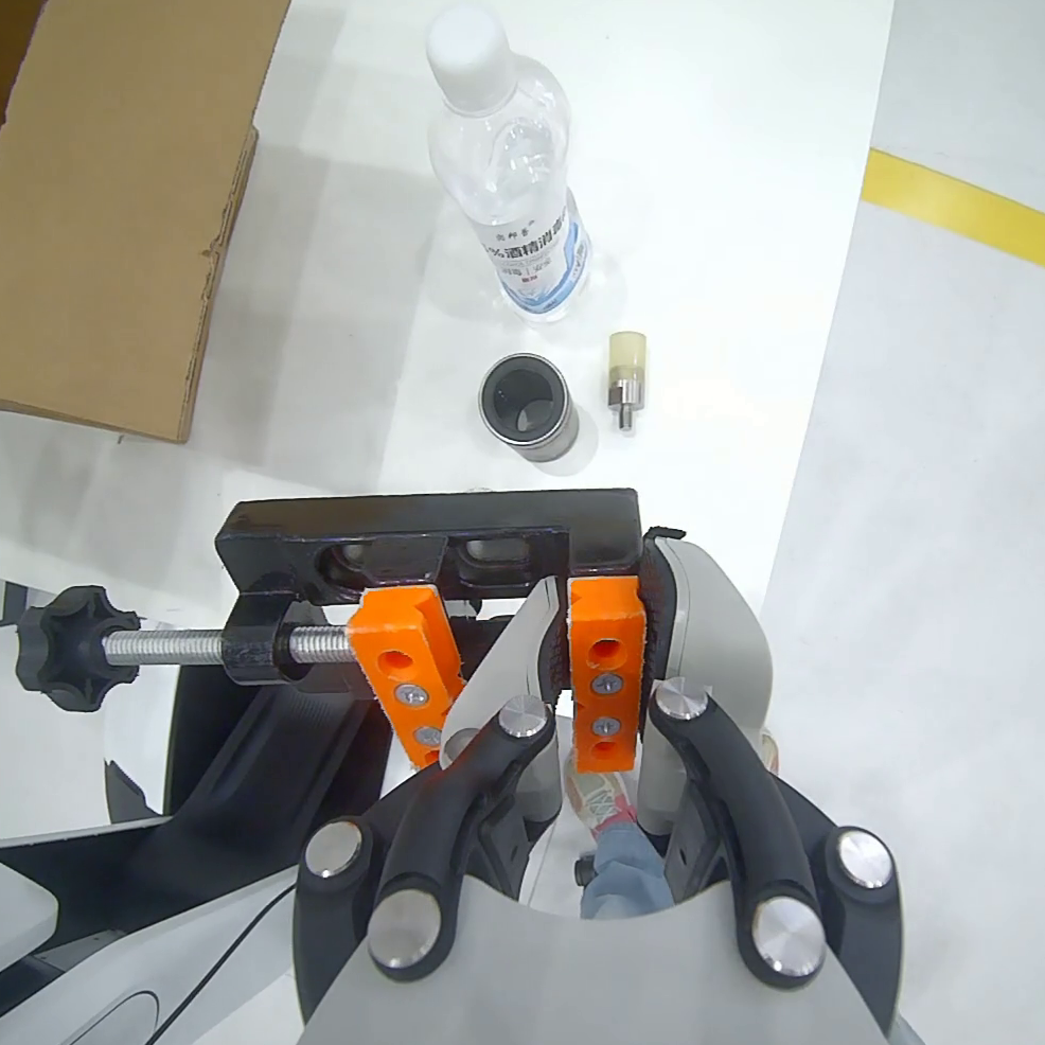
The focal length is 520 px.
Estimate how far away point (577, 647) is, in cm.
10.5
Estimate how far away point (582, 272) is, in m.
0.334
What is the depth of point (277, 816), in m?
0.619
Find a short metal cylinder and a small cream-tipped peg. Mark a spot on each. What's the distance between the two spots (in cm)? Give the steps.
Short metal cylinder: at (529, 405), depth ≈ 32.7 cm
Small cream-tipped peg: at (624, 374), depth ≈ 33.7 cm
Difference across the image ≈ 6.6 cm
Depth difference = 33.7 − 32.7 = 1.0 cm
Distance = √(difference across the image² + depth difference²) = √(6.6² + 1.0²) = 6.7 cm
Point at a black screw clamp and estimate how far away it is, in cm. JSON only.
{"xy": [434, 530], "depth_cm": 11.9}
